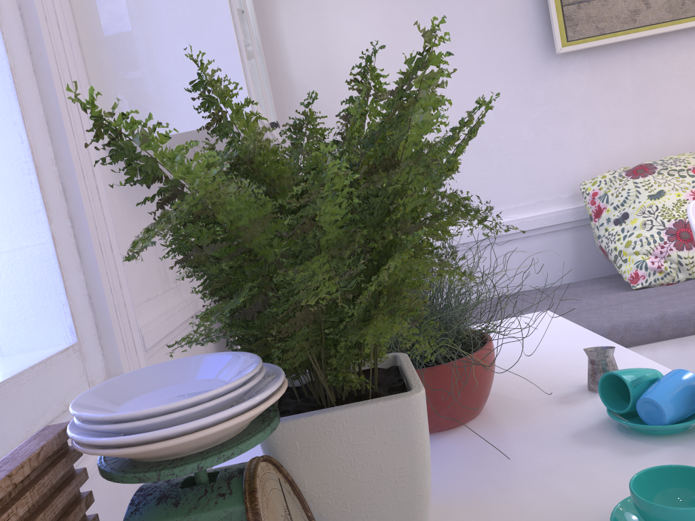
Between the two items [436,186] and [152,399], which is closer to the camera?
[436,186]

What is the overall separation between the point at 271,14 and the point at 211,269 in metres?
2.17

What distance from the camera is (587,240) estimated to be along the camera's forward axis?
253cm

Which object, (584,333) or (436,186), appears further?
(584,333)

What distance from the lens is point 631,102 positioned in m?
2.49

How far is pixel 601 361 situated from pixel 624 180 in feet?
5.25

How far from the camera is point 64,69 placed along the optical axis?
53.5 inches

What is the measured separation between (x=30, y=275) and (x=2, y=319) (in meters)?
0.11

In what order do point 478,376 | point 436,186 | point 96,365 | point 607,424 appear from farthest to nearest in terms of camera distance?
point 96,365 > point 478,376 > point 607,424 > point 436,186

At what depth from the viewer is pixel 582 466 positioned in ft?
2.32

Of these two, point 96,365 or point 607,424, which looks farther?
point 96,365

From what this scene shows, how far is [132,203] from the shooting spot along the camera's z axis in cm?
166

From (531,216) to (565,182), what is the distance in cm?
20

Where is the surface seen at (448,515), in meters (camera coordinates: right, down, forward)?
(0.11, 0.28, 0.66)

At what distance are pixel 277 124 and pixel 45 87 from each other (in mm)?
743

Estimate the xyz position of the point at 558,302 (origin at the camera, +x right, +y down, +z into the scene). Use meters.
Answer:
(0.76, 0.15, 2.16)

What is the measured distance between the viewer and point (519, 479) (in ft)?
2.32

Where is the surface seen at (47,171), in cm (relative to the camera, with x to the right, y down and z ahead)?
(-63, -19, 127)

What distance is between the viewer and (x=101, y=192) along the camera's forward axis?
4.67 feet

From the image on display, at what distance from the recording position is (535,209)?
2.51m

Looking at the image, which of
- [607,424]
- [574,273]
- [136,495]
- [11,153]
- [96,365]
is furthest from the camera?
[574,273]

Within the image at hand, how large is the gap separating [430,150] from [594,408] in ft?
1.88

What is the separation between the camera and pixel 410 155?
46 centimetres
